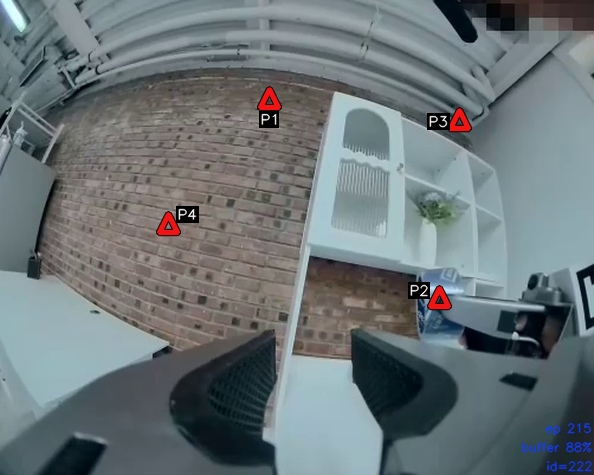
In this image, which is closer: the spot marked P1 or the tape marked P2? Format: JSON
{"answer": "tape marked P2"}

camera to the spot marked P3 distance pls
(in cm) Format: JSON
{"answer_cm": 110.5}

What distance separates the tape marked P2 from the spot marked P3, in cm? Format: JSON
{"answer_cm": 202.7}

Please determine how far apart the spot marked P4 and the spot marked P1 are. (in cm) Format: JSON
{"answer_cm": 100.6}

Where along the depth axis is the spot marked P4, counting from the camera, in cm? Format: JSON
{"answer_cm": 85.2}

